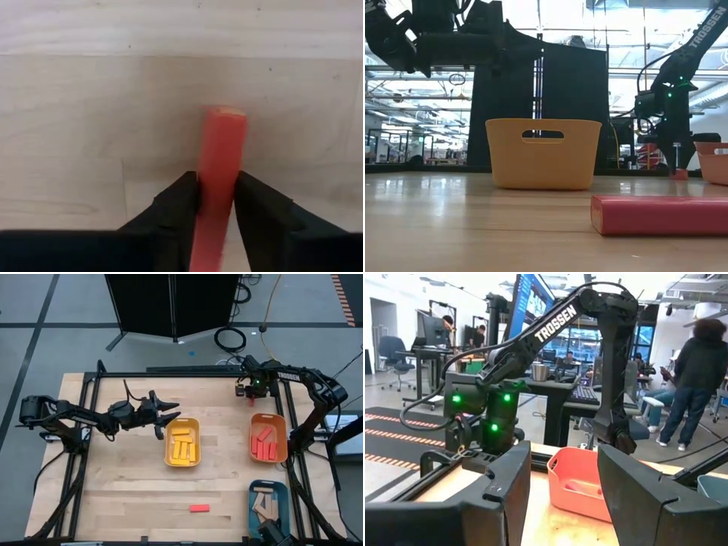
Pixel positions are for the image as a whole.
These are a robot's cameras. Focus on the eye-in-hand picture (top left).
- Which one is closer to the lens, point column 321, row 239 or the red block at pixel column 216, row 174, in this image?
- Point column 321, row 239.
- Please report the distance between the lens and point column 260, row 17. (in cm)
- 9.5 cm.
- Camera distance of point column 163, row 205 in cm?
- 7.0 cm.
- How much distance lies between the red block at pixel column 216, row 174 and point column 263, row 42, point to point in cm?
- 5.7 cm.
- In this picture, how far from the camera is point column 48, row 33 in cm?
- 10.1 cm.
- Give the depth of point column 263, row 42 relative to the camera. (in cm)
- 9.8 cm.
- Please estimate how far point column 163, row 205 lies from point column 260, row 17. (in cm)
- 8.0 cm.
